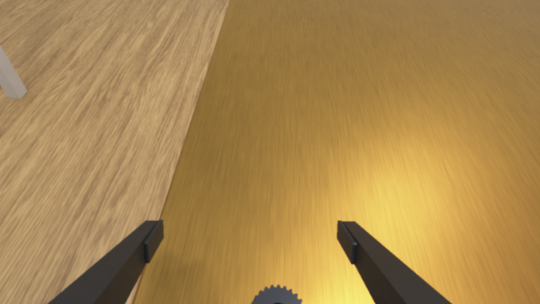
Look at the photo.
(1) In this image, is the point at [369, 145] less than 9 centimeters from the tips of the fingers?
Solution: no
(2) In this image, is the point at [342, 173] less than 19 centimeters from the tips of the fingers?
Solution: yes
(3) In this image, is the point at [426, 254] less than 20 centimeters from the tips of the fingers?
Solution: yes
